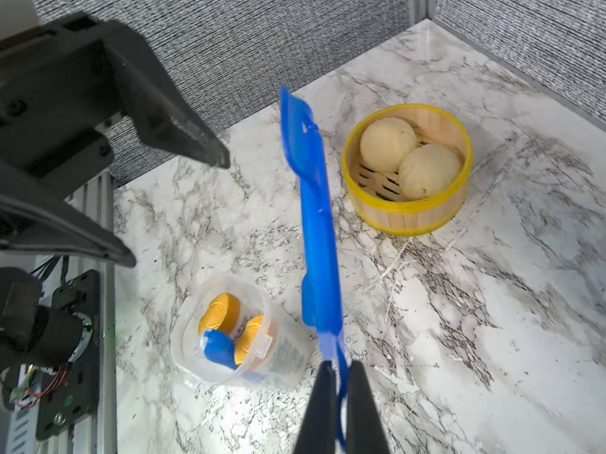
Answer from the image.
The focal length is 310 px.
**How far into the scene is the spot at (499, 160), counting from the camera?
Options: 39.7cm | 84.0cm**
39.7cm

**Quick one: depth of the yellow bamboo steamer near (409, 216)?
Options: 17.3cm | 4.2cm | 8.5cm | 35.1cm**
35.1cm

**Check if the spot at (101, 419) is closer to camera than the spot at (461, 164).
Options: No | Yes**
No

